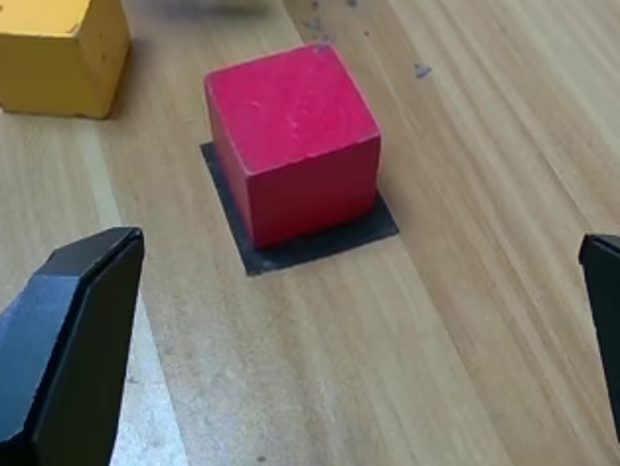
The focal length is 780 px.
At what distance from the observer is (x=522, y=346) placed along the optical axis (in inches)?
8.79

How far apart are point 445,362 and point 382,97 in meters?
0.099

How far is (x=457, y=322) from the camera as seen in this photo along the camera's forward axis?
0.227 metres

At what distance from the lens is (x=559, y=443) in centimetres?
20.8

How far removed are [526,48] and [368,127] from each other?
10.2 centimetres

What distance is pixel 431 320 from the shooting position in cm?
22.7

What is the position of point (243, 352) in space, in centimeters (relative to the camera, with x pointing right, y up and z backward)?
(-1.9, -3.3, -22.2)

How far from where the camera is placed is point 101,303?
104 mm

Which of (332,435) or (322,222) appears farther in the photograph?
(322,222)

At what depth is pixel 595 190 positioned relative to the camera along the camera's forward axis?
0.827 feet

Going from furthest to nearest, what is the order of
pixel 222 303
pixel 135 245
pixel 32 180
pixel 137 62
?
pixel 137 62
pixel 32 180
pixel 222 303
pixel 135 245

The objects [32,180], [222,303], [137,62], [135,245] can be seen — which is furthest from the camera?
[137,62]

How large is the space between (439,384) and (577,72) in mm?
131

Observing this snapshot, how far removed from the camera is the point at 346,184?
0.742ft

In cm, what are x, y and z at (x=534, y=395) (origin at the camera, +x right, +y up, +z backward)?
(6.1, -4.4, -21.5)

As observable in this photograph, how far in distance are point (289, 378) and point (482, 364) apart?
5.4 centimetres

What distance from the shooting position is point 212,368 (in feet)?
0.718

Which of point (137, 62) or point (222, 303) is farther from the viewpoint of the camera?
point (137, 62)

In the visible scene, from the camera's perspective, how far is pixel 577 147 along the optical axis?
26.1cm

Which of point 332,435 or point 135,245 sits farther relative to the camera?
point 332,435

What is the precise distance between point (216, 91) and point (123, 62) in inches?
2.86

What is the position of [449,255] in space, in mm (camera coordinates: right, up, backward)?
(42, -7, -239)

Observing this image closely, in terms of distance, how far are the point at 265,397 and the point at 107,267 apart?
0.378 feet
